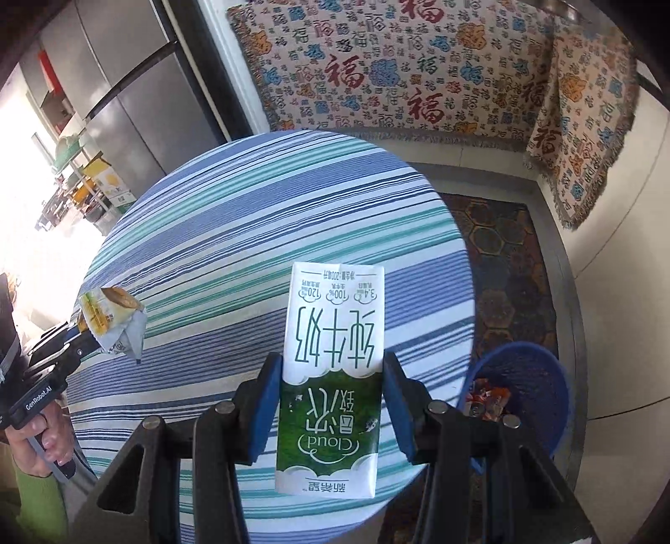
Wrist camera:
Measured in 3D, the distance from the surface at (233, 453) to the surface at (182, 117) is 43.1 inches.
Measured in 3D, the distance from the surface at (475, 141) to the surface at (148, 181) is 60.1 inches.
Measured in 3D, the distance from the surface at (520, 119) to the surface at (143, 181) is 67.8 inches.
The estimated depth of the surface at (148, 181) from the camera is 41.1 inches.
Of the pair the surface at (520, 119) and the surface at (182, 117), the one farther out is the surface at (182, 117).
